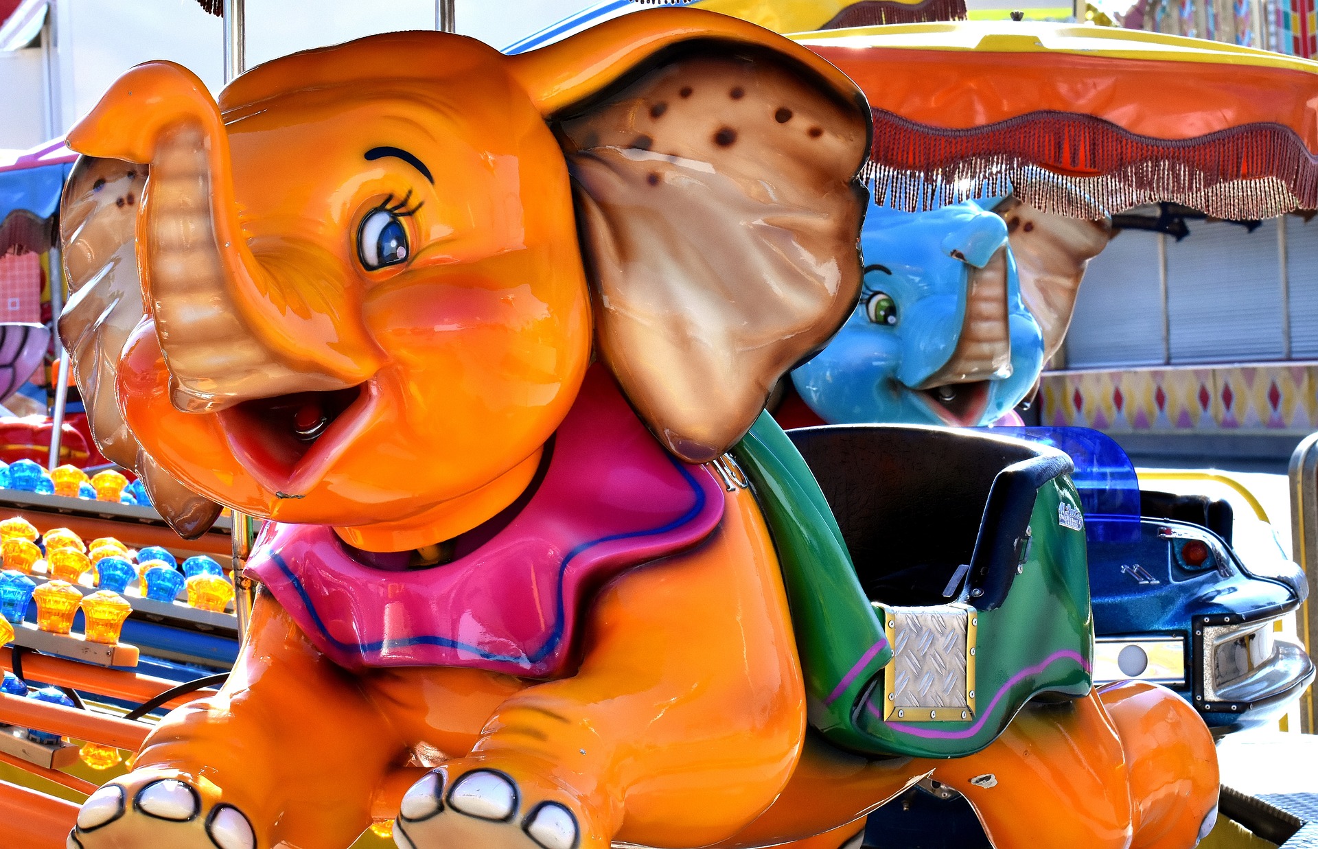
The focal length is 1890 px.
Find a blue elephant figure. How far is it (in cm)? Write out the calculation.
Location: (953, 314)
Edge pixels: (813, 412), (1106, 222)
Span in the image = √((1106 − 813)² + (412 − 222)²) = 349 px
Real span ≈ 75.0 cm
Depth = focal length × real span ÷ span in the image = 1890 × 75.0 ÷ 349 = 406.2 cm
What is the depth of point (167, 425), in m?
1.719
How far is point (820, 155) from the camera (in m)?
1.848
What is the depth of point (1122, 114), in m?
3.378
